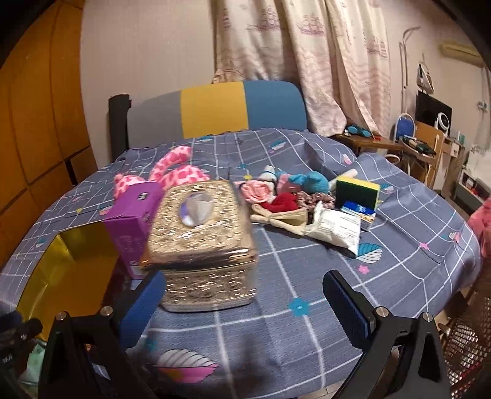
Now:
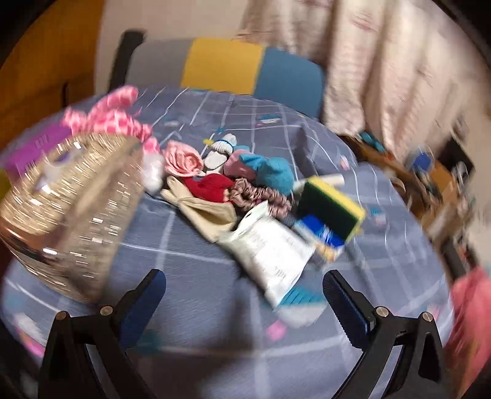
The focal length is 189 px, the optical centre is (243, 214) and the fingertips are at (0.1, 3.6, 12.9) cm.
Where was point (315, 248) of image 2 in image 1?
[360, 218]
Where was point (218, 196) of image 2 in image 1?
[294, 206]
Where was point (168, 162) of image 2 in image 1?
[247, 195]
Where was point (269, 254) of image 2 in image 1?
[339, 228]
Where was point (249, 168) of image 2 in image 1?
[296, 185]
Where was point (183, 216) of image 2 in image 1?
[273, 228]
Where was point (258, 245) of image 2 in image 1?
[331, 225]
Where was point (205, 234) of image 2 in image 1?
[296, 232]
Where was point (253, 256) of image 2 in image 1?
[331, 232]
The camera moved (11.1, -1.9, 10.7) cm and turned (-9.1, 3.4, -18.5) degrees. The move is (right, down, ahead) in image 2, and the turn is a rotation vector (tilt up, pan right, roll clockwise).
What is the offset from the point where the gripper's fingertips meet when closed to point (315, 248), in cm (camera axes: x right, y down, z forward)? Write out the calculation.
Match in image 1: (360, 218)
Lens distortion: too large to triangulate
Estimated depth ≈ 22.3 cm
Right of the camera ≈ 9.0 cm
Down from the camera ≈ 4.3 cm
From the fingertips = (right, down, depth) - fingertips = (9.0, 4.3, 22.3) - (0.1, 3.6, 12.9) = (8.9, 0.7, 9.4) cm
Between the fingers? no
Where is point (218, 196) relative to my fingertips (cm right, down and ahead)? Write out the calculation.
Match in image 1: (294, 206)
Lens distortion: small
Without the rotation = (294, 206) rotated by (9.1, -3.4, 18.5) degrees = (288, 191)
Parallax in x = 288 - 218 = 70 px
Pixels from centre = 288 - 243 = 45 px
Depth = (focal length × move right - pixels from centre × move ahead) / parallax = (189 × 11.1 - 45 × 10.7) / 70 = (2097.9 - 481.5) / 70 = 1616.4 / 70 = 23.1 cm
Right of the camera = (x - centre x) × depth / focal length = (218 - 243) × 23.1 / 189 = -3.1 cm
Down from the camera = (y - centre y) × depth / focal length = (196 - 214) × 23.1 / 189 = -2.2 cm
From the fingertips = (right, down, depth) - fingertips = (-3.1, -2.2, 23.1) - (0.1, 3.6, 12.9) = (-3.2, -5.8, 10.2) cm
Between the fingers? no
